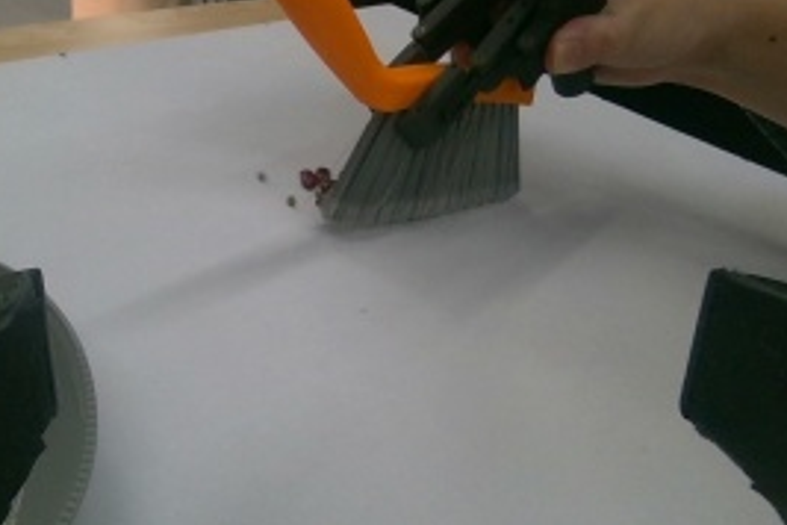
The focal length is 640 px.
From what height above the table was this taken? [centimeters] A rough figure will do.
It's 18 cm up.
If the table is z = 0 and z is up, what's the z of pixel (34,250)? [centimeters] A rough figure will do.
It's 0 cm up.
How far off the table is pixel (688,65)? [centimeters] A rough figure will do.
Its height is 10 cm.
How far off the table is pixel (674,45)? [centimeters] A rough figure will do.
Its height is 11 cm.
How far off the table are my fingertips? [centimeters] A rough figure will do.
The drop is 11 cm.
